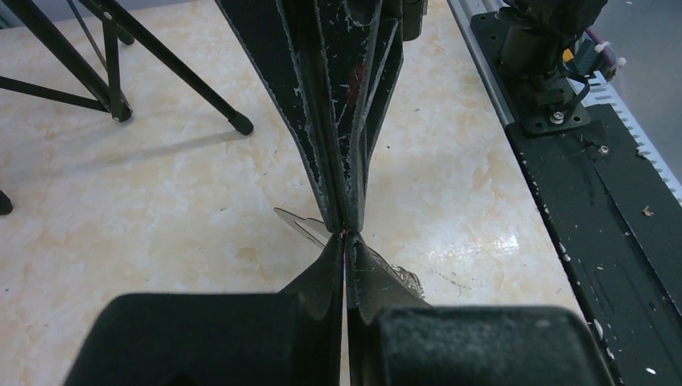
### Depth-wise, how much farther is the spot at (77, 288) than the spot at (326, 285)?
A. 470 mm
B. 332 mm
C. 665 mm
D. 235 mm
D

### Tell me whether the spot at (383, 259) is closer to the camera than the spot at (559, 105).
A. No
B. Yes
B

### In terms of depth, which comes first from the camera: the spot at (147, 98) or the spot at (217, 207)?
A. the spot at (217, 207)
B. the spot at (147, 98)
A

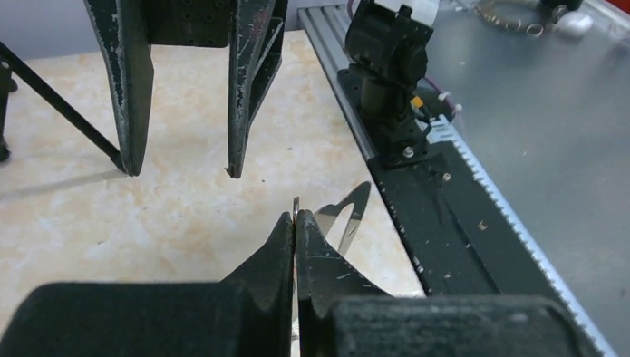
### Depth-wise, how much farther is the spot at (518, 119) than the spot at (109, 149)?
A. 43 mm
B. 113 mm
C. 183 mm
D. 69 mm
B

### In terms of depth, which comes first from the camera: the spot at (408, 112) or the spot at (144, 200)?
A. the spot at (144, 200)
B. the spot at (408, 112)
A

